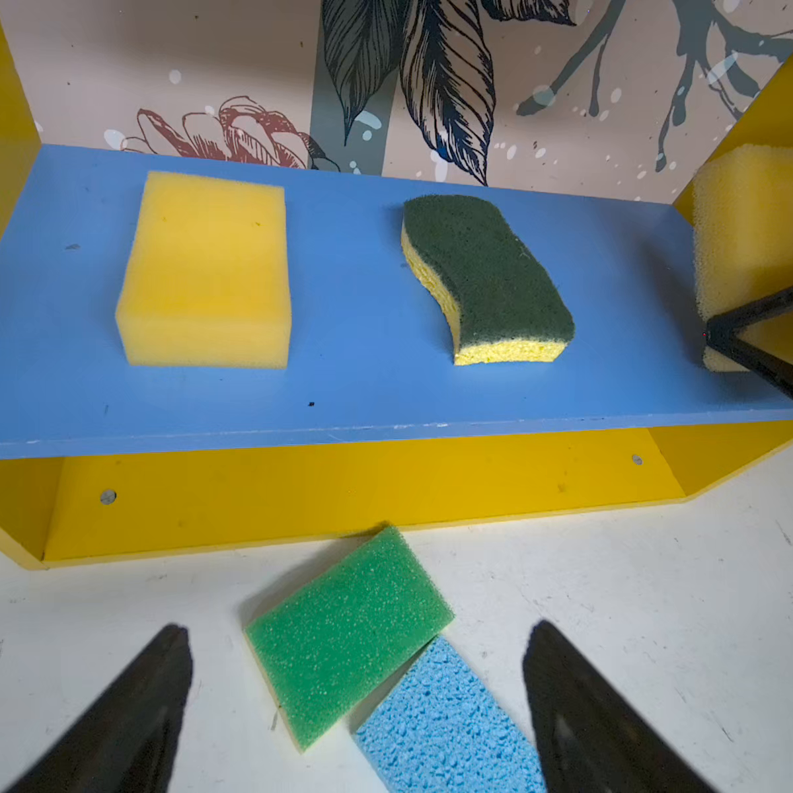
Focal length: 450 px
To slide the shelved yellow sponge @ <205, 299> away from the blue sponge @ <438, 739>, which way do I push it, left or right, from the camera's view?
left
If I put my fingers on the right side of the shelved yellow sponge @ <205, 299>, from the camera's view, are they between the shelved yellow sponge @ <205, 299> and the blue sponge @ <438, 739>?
yes
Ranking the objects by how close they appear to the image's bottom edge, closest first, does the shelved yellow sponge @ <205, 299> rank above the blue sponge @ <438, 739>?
no
